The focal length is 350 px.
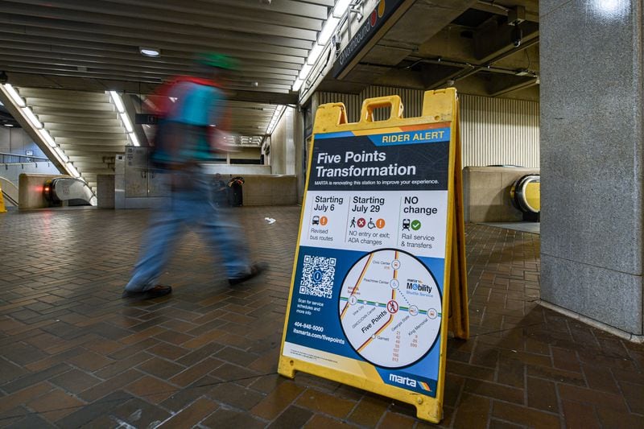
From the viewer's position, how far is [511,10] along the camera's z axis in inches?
306

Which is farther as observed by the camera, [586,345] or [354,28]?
[354,28]

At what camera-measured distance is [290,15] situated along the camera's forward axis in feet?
27.7

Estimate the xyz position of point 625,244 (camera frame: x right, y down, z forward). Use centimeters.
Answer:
(192, 19, 218)

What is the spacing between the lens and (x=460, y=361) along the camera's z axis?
75.9 inches

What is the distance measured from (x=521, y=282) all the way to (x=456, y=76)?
10264 mm

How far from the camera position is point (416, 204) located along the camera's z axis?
5.23 feet

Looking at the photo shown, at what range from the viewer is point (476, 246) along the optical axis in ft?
17.8

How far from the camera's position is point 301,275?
1821 mm

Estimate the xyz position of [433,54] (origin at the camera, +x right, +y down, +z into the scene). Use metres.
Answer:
(3.15, -4.53, 9.77)

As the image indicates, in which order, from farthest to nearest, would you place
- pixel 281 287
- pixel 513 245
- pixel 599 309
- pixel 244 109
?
pixel 244 109 → pixel 513 245 → pixel 281 287 → pixel 599 309

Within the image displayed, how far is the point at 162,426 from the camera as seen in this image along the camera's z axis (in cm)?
142

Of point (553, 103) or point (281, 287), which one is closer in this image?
point (553, 103)

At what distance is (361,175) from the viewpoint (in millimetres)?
1752

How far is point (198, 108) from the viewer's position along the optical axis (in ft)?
9.01

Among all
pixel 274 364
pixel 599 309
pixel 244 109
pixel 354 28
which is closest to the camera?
pixel 274 364

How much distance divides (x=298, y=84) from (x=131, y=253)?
10819 mm

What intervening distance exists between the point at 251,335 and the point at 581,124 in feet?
8.93

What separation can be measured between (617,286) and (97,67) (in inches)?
560

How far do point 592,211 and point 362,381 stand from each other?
2031 millimetres

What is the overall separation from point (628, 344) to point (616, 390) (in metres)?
0.64

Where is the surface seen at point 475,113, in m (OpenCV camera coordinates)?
(6.47, -4.28, 14.58)

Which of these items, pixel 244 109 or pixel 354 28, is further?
pixel 244 109
